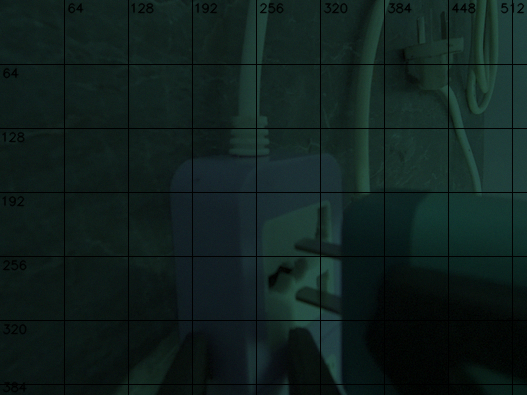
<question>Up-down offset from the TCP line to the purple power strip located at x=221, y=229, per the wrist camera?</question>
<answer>I'd say 3.4 cm up.</answer>
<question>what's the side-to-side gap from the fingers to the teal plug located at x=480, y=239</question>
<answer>I'd say 3.9 cm to the right.</answer>
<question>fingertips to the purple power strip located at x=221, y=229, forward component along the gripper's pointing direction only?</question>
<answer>That'd be 0.9 cm.</answer>
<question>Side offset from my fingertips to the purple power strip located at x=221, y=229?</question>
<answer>Around 0.4 cm to the left.</answer>
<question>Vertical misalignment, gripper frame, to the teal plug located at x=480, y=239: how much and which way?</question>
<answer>Go 5.3 cm up.</answer>
